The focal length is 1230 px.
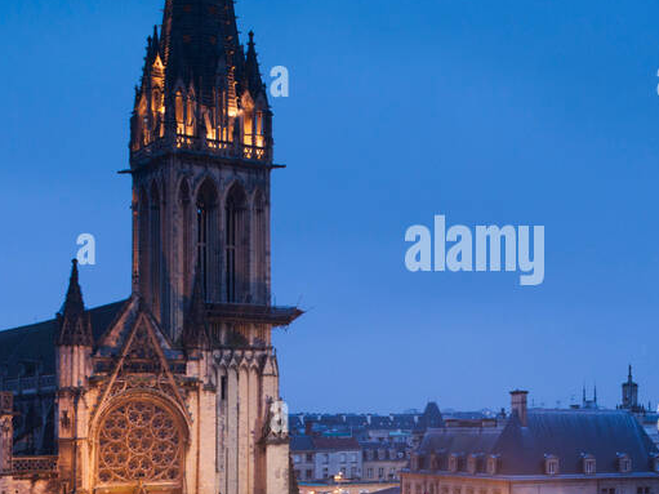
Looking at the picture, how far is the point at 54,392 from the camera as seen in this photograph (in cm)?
7783

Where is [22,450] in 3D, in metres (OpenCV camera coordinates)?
(-19.17, 12.91, 80.00)

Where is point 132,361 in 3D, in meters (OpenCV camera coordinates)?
(-12.36, 7.32, 79.86)

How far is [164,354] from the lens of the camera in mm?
81174

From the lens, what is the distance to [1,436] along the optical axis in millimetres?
74394

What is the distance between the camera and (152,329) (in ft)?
265

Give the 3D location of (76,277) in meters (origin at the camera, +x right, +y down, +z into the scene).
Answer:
(-15.11, 1.94, 76.87)

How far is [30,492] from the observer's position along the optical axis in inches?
2965

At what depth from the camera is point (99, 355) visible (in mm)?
79158

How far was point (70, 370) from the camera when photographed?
76.5 m

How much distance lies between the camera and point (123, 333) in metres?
80.5

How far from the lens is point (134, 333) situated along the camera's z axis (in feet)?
263
